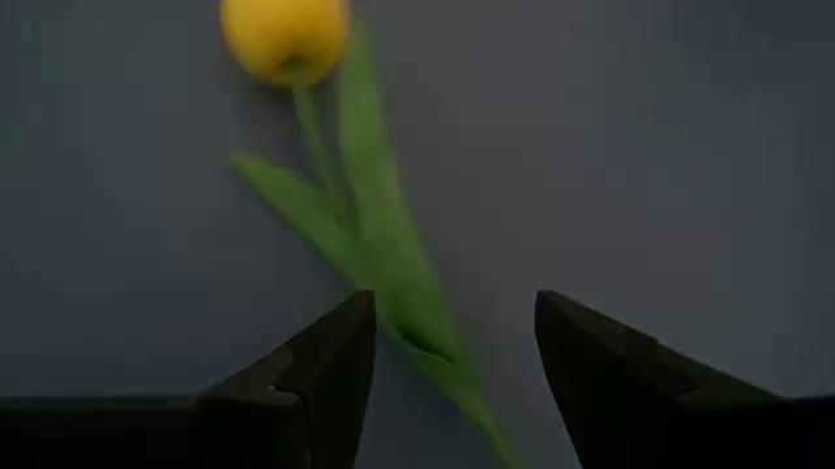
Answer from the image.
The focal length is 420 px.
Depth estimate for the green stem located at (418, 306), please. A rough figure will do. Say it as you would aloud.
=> Twelve centimetres
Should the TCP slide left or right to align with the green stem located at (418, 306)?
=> Left
